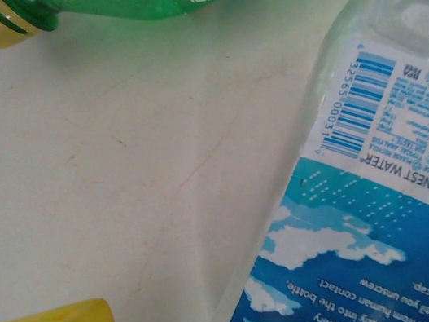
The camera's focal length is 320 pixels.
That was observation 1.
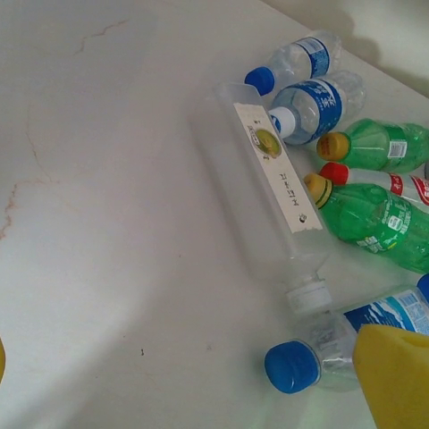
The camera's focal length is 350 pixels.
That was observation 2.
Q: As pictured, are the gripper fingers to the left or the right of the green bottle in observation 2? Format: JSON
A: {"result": "left"}
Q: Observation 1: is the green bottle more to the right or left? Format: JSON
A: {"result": "left"}
